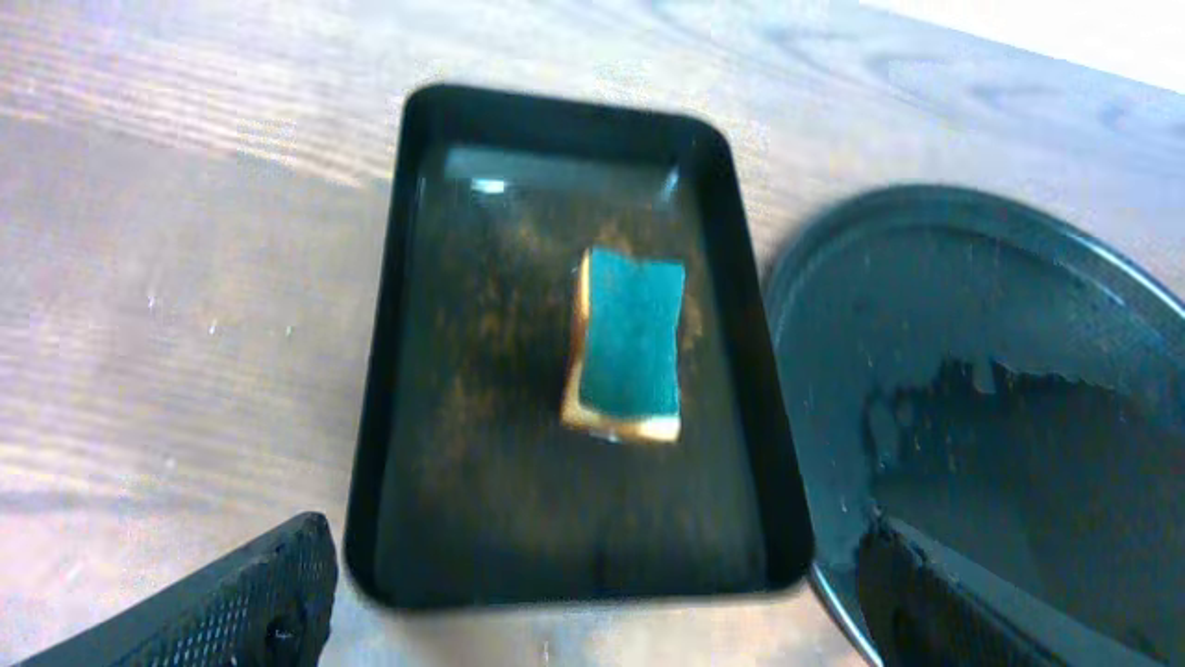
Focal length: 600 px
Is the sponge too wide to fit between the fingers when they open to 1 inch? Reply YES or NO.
YES
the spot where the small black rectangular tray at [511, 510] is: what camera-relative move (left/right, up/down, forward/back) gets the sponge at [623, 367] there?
1.9 inches to the left / 2.4 inches down / 0.5 inches back
